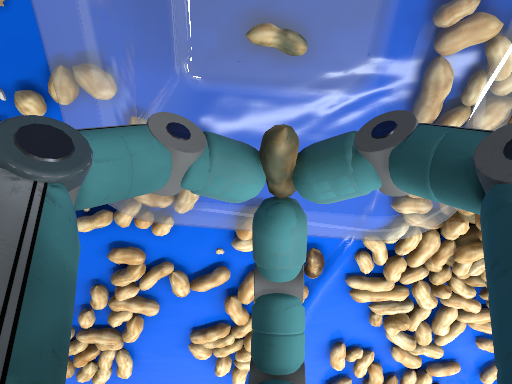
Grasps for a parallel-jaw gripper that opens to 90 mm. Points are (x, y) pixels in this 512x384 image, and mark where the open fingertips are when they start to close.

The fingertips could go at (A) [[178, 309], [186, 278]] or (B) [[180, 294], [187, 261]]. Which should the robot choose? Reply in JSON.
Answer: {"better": "B", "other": "finger_hits_object"}

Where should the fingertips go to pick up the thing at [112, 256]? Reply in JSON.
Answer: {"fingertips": [[182, 301], [185, 249]]}

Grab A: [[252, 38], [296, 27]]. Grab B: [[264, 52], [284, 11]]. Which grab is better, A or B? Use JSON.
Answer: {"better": "B", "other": "too_narrow"}

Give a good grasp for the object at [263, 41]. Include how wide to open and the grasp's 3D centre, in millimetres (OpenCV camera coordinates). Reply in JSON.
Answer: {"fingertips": [[268, 60], [287, 4]], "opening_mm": 35, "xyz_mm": [13, -97, 245]}

